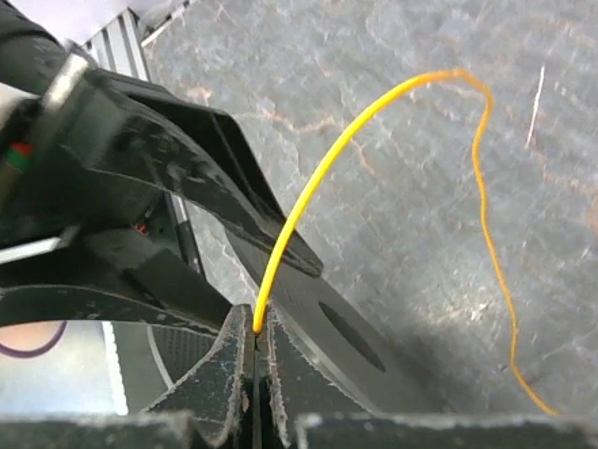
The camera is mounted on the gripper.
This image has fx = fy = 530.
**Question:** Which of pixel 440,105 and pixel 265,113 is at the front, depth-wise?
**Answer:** Pixel 440,105

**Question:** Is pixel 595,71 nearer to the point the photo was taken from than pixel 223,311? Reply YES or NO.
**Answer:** NO

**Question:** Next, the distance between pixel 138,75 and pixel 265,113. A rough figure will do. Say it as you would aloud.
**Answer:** Twenty-two centimetres

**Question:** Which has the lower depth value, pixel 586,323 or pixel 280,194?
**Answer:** Pixel 586,323

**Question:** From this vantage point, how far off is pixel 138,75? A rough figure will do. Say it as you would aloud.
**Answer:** Sixty-six centimetres

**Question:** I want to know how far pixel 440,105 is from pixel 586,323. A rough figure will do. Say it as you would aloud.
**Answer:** Twenty-one centimetres

